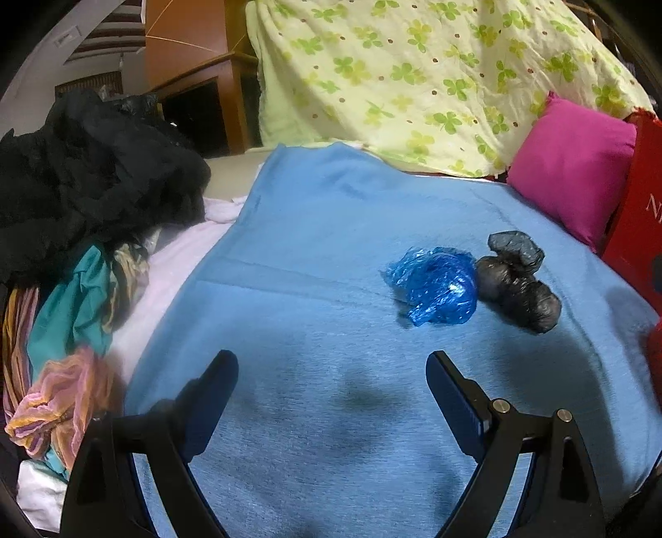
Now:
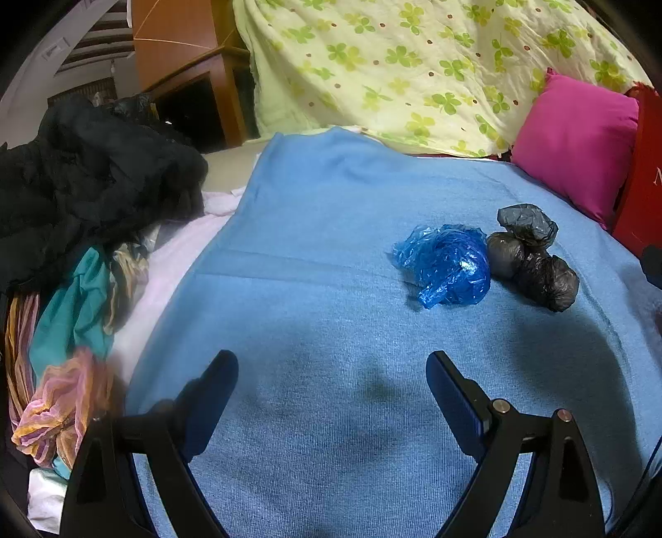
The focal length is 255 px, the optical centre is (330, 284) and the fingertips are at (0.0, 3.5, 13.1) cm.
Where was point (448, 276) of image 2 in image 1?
[437, 297]
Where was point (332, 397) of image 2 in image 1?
[325, 404]
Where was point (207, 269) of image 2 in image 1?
[207, 276]
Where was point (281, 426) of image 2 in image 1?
[277, 429]
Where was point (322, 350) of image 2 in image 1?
[317, 360]
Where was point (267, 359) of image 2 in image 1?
[265, 366]
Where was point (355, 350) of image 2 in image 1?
[348, 361]
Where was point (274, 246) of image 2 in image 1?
[272, 258]
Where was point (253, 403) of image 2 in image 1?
[251, 407]
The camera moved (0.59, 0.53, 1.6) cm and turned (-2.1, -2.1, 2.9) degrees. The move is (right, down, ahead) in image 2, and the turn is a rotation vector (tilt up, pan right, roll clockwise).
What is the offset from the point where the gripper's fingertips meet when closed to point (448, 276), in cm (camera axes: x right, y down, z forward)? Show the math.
Same point in image 1: (437, 297)
Lens distortion: small
Without the rotation = (437, 297) rotated by (2.1, 2.1, -2.9) degrees = (448, 282)
Parallax in y = 282 - 276 = 6 px, too small to triangulate
Depth ≈ 19.5 cm
Right of the camera ≈ 9.7 cm
Down from the camera ≈ -0.7 cm
Offset = (right, down, depth) - fingertips = (9.7, -0.7, 19.5) - (0.0, 3.5, 13.1) = (9.7, -4.2, 6.4) cm
If I closed now, would that point be between the fingertips? no
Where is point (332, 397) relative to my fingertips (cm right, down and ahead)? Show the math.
Same point in image 1: (325, 404)
Lens distortion: small
Without the rotation = (325, 404) rotated by (2.1, 2.1, -2.9) degrees = (340, 393)
Parallax in x = 340 - 332 = 8 px, too small to triangulate
Depth ≈ 17.4 cm
Right of the camera ≈ 0.1 cm
Down from the camera ≈ 8.3 cm
Offset = (right, down, depth) - fingertips = (0.1, 8.3, 17.4) - (0.0, 3.5, 13.1) = (0.1, 4.8, 4.3) cm
If I closed now, would that point be between the fingertips? no
